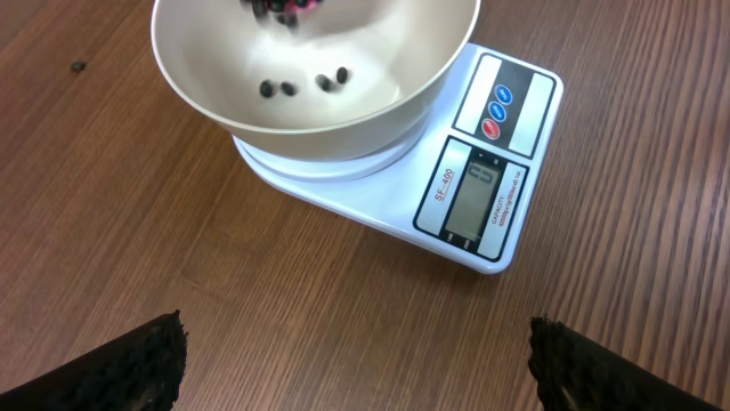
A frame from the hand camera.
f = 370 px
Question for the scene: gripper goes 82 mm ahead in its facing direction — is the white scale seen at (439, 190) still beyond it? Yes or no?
yes
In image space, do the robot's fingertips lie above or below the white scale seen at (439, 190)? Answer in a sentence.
The robot's fingertips appear below the white scale seen at (439, 190) in the picture.
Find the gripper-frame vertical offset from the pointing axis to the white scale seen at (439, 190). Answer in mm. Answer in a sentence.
Shift 20 mm down.
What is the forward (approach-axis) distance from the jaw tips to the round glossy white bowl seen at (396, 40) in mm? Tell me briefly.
202 mm along the approach axis.
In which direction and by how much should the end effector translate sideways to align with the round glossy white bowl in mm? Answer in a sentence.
That's 21 mm to the right.
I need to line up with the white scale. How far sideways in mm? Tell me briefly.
Should be 46 mm to the right.
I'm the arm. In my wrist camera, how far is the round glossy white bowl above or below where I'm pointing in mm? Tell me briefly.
Target offset 63 mm up.
